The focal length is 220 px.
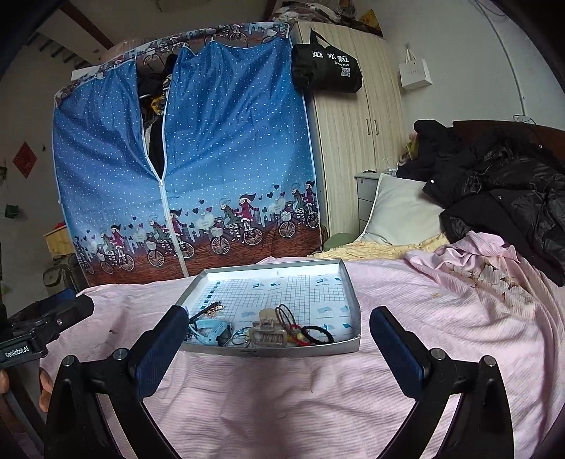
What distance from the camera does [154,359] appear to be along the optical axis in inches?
2.63

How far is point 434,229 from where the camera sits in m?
0.580

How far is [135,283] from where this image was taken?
1031 millimetres

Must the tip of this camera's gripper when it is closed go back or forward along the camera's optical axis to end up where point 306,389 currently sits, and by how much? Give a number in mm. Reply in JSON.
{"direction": "forward", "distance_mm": 112}

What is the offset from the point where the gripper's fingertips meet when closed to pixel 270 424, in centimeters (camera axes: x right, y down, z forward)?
(-1.1, 18.0, 6.8)

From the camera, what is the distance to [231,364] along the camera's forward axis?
0.971 feet

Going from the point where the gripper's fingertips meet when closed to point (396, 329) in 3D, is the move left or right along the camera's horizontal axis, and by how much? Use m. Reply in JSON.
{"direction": "right", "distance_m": 0.050}

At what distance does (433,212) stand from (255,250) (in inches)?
33.46

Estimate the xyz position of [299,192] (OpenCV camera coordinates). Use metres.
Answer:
(0.109, -0.278, 1.116)

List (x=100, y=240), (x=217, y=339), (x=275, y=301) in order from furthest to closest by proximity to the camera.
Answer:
(x=100, y=240) > (x=275, y=301) > (x=217, y=339)

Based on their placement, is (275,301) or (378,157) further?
(378,157)

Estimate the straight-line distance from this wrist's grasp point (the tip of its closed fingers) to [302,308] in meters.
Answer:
0.283

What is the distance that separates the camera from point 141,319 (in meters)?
0.408

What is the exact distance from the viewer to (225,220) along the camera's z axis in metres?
1.032

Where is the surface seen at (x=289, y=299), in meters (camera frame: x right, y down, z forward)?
(0.020, 0.109, 0.428)

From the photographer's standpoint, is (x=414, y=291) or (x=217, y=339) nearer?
(x=217, y=339)

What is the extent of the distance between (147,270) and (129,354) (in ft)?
3.887

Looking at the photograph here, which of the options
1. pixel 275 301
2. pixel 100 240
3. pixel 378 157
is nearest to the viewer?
pixel 275 301

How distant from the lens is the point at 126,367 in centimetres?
5.4

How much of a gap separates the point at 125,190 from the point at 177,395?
3.381ft

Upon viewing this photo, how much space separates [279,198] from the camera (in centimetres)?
106.8

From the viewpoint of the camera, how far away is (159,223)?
3.162 ft

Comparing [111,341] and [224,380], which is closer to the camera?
[224,380]

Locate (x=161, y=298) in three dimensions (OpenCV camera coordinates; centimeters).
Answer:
(-29.9, 13.4, 48.3)

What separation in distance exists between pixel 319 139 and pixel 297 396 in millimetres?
1168

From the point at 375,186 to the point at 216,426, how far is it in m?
1.154

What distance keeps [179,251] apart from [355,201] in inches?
40.81
